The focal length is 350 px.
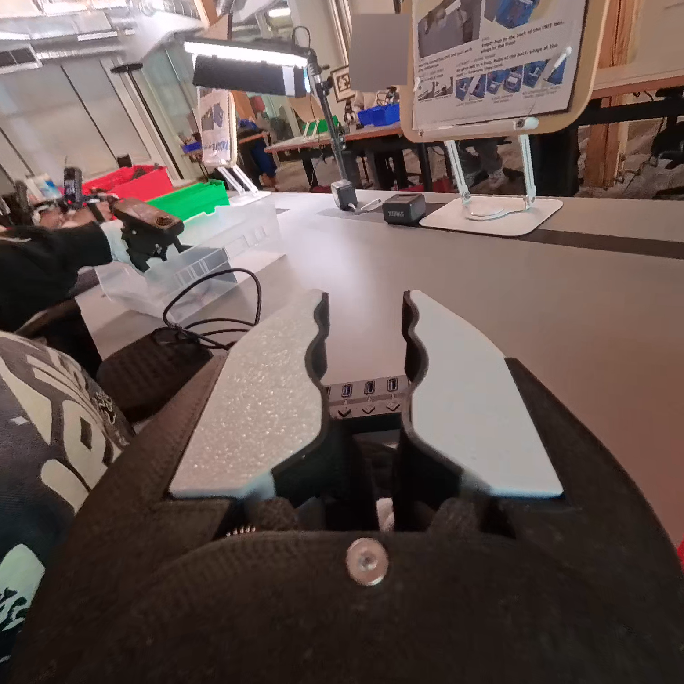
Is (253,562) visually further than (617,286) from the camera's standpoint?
No

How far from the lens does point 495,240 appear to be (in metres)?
0.549

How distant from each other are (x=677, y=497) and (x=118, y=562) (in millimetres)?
298

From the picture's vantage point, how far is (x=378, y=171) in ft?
9.096

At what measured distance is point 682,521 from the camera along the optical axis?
206mm

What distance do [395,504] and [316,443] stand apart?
184 mm

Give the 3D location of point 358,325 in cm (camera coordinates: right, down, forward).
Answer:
(2.3, -2.4, 46.4)

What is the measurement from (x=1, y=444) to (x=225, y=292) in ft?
1.517

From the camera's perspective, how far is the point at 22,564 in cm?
20.8

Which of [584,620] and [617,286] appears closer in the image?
[584,620]

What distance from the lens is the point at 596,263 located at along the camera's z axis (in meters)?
0.427

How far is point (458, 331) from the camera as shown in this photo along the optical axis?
10.1cm

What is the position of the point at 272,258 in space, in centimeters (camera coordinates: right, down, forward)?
(-14.0, -17.4, 72.8)

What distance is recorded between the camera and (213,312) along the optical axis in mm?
615

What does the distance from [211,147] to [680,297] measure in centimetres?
149.8

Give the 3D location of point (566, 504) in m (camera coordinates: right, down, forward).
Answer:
(0.039, 0.028, 0.061)

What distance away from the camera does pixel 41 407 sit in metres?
0.276

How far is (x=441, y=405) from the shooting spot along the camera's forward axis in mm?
80

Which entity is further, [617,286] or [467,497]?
[617,286]

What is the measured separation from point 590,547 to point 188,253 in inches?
24.76
